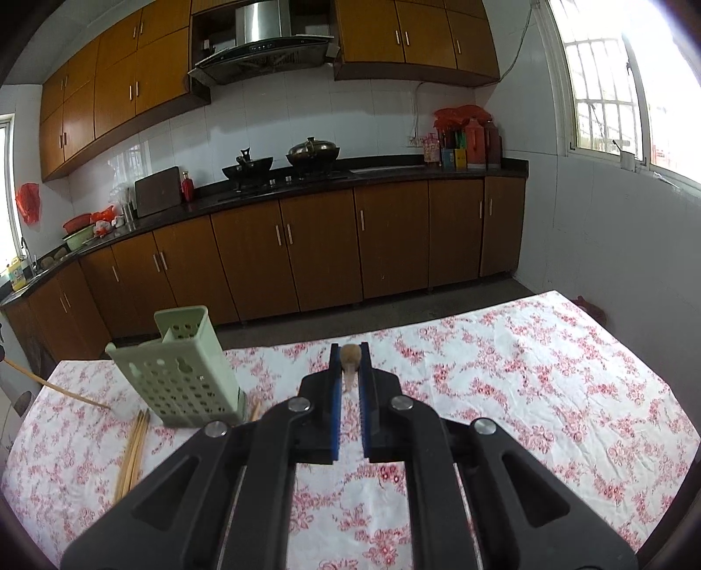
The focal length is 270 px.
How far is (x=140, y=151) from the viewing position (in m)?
1.386

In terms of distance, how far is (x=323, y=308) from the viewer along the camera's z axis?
1.679 metres

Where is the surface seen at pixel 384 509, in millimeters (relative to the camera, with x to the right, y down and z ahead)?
(32, 204, 182)

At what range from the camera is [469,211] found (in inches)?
56.58

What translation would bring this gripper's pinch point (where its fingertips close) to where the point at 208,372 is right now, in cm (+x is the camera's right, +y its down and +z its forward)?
(-14.4, 5.1, 10.7)

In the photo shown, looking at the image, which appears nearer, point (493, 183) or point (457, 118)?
point (493, 183)

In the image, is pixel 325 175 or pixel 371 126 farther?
pixel 371 126

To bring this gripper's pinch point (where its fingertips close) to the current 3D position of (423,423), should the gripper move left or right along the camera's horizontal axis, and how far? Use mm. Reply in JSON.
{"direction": "right", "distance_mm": 20}

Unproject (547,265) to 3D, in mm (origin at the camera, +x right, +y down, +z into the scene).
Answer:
(1262, -134, 1376)

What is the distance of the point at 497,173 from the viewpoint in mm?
1361

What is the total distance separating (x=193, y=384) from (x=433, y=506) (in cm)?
27.8

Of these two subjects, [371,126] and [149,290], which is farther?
[371,126]

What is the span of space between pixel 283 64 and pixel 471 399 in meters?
1.913

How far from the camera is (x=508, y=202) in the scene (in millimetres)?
1441

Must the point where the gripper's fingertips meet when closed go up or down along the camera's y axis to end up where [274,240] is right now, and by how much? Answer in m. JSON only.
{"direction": "up", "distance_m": 0.273}

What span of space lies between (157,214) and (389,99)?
5.909ft

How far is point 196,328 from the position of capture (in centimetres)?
26.2

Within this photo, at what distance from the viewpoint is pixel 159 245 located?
3.983 ft

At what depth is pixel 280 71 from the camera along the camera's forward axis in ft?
4.411

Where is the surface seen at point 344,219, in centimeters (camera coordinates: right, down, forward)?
(-2.7, -33.9, 135.5)

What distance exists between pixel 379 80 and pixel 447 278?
146.6 cm

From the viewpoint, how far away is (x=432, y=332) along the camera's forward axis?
414mm

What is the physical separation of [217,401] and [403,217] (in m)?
1.318

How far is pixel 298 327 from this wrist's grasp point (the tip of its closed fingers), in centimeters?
144.5

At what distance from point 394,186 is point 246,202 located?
2.482ft
